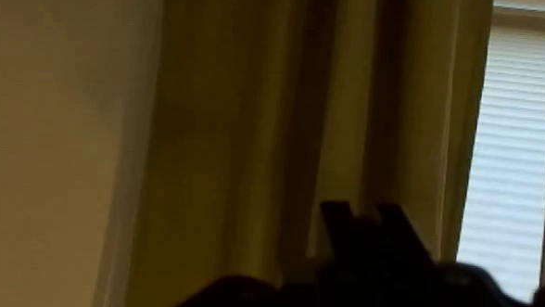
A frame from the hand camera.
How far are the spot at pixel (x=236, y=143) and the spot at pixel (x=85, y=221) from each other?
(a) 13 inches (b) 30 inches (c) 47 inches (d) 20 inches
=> a
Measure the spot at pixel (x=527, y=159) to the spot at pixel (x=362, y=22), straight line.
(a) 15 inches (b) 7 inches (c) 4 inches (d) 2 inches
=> a
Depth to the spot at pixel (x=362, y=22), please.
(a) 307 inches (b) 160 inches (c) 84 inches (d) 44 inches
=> d
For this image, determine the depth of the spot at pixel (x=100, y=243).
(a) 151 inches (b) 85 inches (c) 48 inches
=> c
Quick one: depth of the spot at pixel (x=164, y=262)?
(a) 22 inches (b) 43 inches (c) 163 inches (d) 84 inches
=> b
